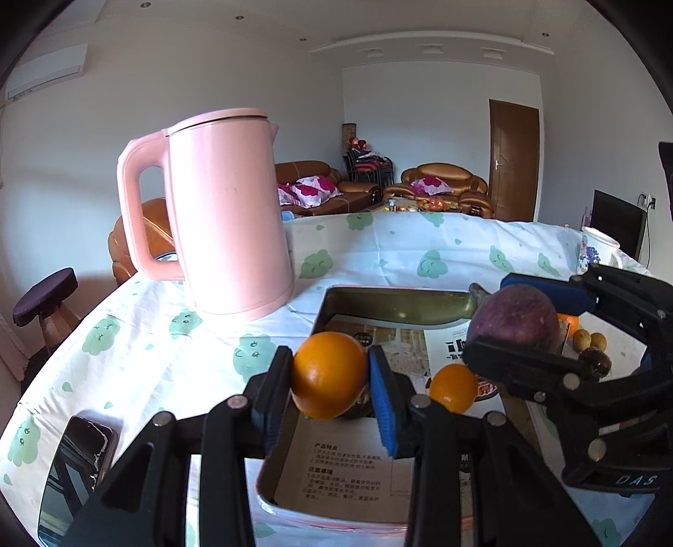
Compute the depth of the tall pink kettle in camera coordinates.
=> 9.1 in
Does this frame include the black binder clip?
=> no
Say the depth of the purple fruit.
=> 3.3 in
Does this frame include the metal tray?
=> yes
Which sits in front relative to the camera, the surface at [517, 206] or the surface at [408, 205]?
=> the surface at [408, 205]
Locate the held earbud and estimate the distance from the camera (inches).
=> not in the image
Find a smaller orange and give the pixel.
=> [452, 387]
